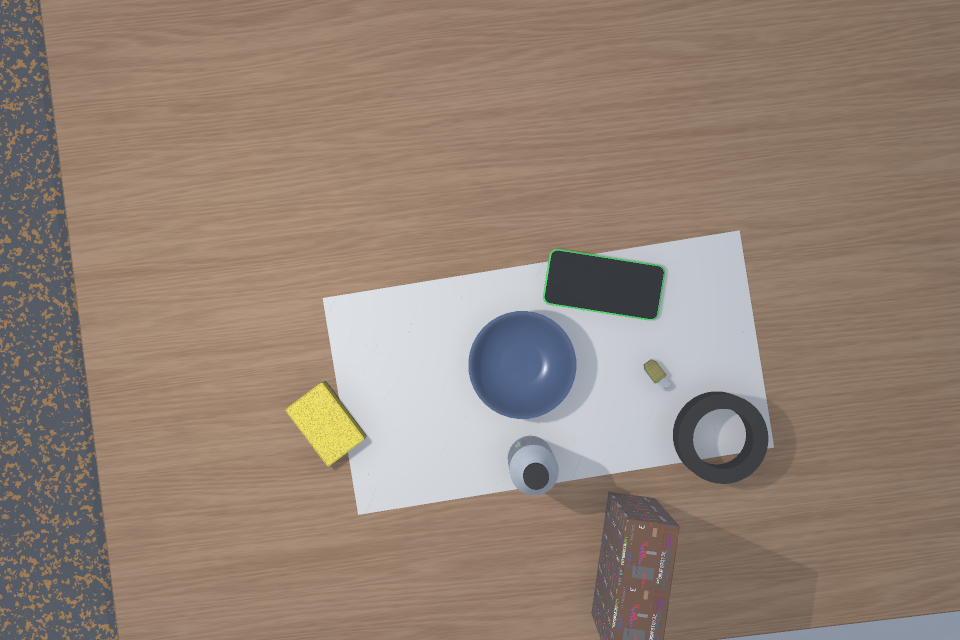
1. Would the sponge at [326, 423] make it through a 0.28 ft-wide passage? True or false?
True.
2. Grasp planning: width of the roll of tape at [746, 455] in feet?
0.4
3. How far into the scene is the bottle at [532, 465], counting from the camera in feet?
5.0
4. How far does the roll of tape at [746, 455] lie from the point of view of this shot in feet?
5.4
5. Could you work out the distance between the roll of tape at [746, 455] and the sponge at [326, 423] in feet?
1.7
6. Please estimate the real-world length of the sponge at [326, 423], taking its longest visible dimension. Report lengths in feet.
0.3
